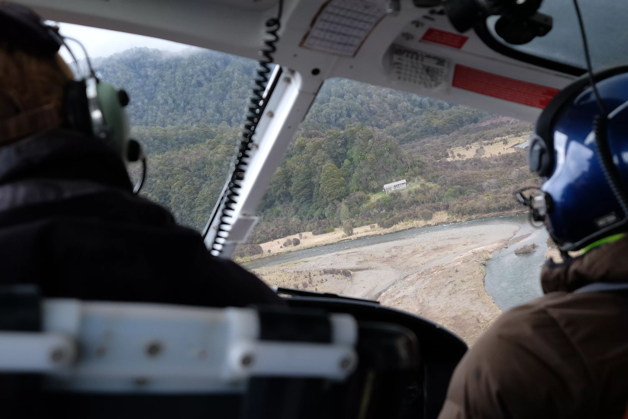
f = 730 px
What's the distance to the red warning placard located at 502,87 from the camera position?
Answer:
It's about 1.37m away.
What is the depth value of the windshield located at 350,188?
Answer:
About 1.43m from the camera.
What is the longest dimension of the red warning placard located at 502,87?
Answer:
I make the red warning placard located at 502,87 about 0.19m.
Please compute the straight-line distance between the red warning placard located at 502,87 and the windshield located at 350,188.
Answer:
My estimate is 0.34m.
